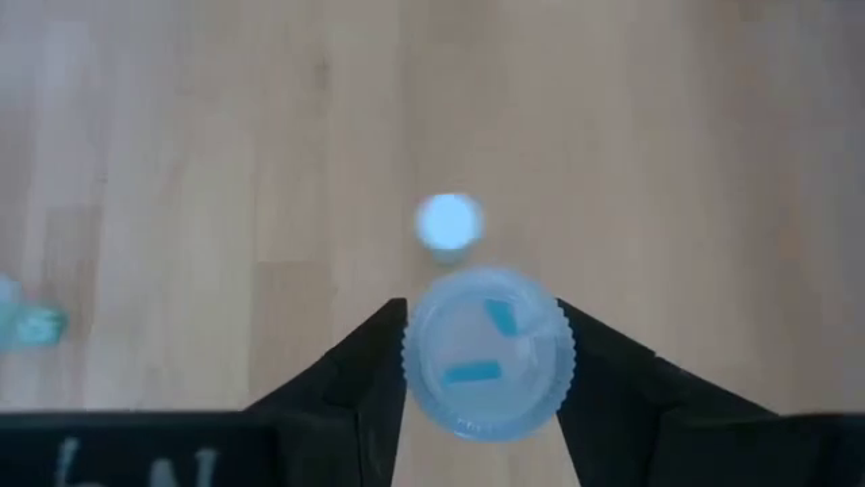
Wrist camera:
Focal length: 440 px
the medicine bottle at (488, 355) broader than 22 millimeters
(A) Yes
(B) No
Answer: (A)
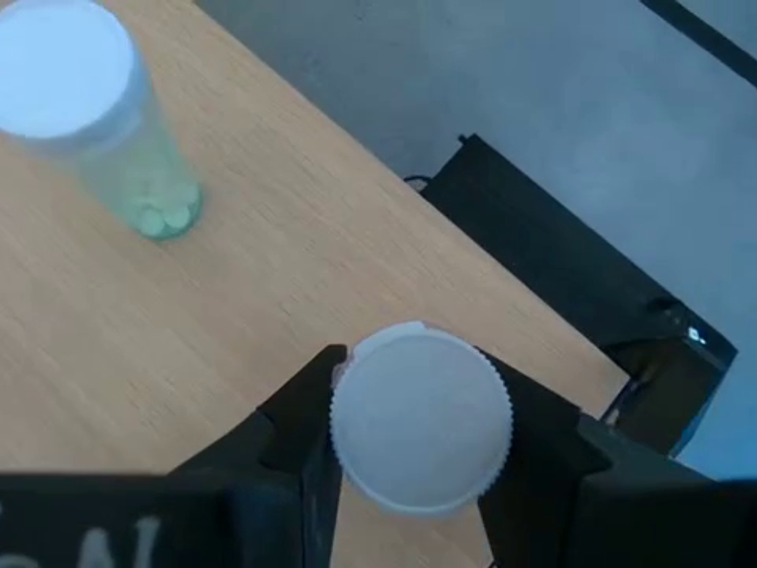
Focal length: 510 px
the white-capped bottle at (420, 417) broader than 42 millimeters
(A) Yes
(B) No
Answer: (B)
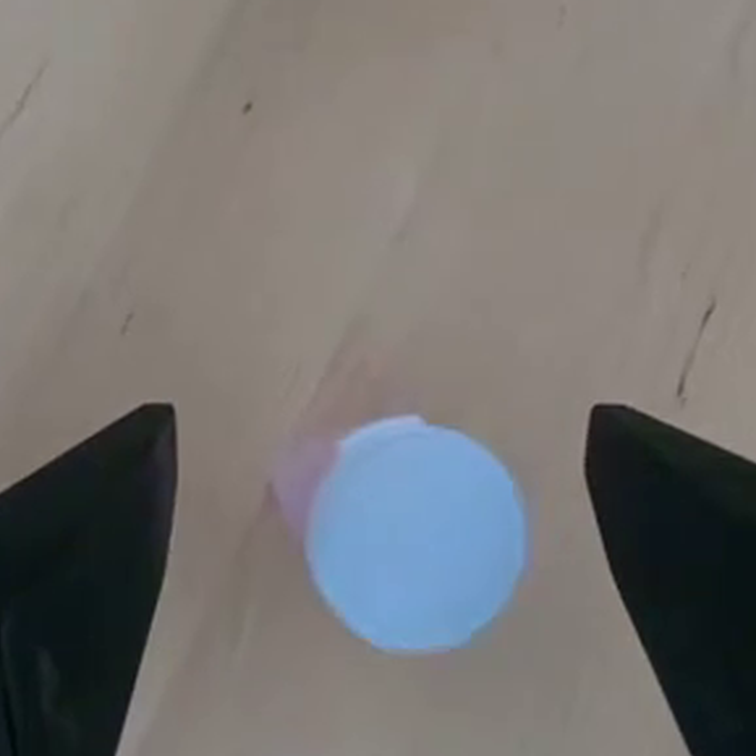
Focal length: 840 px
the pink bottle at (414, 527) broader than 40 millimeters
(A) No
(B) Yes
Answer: (A)
